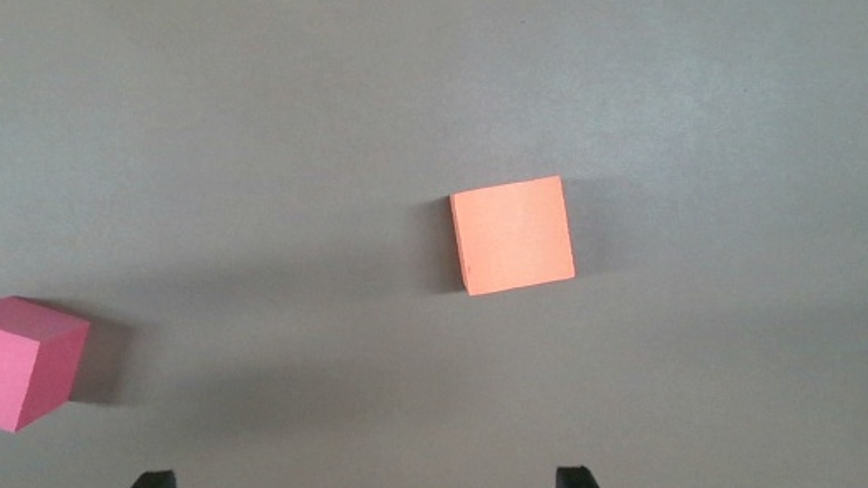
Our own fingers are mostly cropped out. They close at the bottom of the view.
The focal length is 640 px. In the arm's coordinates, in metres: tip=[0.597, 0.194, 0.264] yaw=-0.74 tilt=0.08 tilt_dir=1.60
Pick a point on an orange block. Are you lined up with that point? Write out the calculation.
Orange block: at (513, 236)
Where the gripper would land: (414, 308)
Offset right in the image ≈ 0.059 m
Offset up in the image ≈ 0.051 m
Image right, in the arm's axes = (cos(yaw), sin(yaw)) = (cos(-0.74), sin(-0.74)) = (0.738, -0.674)
Image up, in the arm's axes = (-sin(yaw), cos(yaw)) = (0.674, 0.738)
Move = offset right × image right + offset up × image up = 0.059 × (0.738, -0.674) + 0.051 × (0.674, 0.738) = (0.078, -0.002) m
New position = tip + move = (0.597, 0.194) + (0.078, -0.002) = (0.675, 0.192) m
Distance to move = √(0.078² + (-0.002)²) = 0.078 m
Lined up (within 0.02 m)? 0.078 ≥ 0.02, so no
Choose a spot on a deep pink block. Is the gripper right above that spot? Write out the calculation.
Deep pink block: at (7, 352)
Where the gripper would land: (414, 308)
Offset right in the image ≈ -0.240 m
Offset up in the image ≈ -0.016 m
Image right, in the arm's axes = (cos(yaw), sin(yaw)) = (cos(-0.74), sin(-0.74)) = (0.738, -0.674)
Image up, in the arm's axes = (-sin(yaw), cos(yaw)) = (0.674, 0.738)
Move = offset right × image right + offset up × image up = -0.240 × (0.738, -0.674) + (-0.016) × (0.674, 0.738) = (-0.188, 0.150) m
New position = tip + move = (0.597, 0.194) + (-0.188, 0.150) = (0.409, 0.344) m
Distance to move = √((-0.188)² + 0.150²) = 0.241 m
Lined up (within 0.02 m)? 0.241 ≥ 0.02, so no
